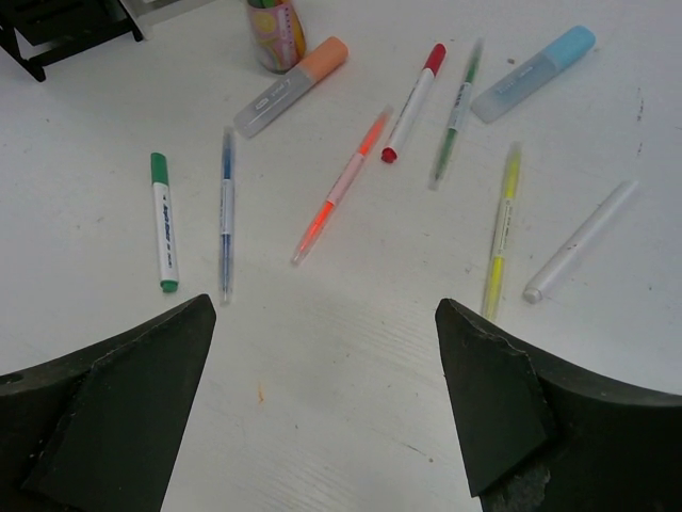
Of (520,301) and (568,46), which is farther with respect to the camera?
(568,46)

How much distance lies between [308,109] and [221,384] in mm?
236

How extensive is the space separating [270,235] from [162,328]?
22.2 cm

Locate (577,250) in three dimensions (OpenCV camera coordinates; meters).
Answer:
(0.171, -0.009, 0.301)

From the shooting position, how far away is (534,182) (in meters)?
0.323

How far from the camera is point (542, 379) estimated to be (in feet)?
0.258

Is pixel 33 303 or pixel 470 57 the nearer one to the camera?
pixel 33 303

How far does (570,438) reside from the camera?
0.211ft

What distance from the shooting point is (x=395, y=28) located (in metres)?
0.384

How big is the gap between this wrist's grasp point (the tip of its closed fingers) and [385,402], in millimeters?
156

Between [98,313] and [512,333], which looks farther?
[98,313]

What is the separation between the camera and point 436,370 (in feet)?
0.932

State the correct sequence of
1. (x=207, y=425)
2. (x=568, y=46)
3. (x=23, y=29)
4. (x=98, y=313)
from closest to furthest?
(x=207, y=425) → (x=98, y=313) → (x=568, y=46) → (x=23, y=29)

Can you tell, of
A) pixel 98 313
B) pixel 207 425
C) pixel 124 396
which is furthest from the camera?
pixel 98 313

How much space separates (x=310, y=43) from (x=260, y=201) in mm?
166

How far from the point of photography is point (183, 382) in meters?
0.122

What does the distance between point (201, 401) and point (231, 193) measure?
16.0 cm

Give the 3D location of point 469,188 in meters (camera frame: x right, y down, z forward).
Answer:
(0.100, -0.058, 0.326)

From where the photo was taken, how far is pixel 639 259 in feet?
0.972

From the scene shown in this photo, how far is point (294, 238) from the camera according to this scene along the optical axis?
0.325 metres

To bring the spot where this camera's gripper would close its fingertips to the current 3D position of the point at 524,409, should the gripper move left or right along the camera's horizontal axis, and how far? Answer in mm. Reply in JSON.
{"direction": "right", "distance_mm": 42}

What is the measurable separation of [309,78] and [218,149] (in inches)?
3.89

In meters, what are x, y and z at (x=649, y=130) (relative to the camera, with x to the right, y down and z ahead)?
(0.246, -0.105, 0.329)

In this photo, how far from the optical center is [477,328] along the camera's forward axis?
0.366 ft

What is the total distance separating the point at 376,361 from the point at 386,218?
4.27 inches

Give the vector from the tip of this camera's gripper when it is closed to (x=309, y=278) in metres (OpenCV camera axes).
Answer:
(-0.017, -0.004, 0.163)

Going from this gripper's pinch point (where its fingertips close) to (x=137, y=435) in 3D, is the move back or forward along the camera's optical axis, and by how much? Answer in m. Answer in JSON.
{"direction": "back", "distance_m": 0.054}
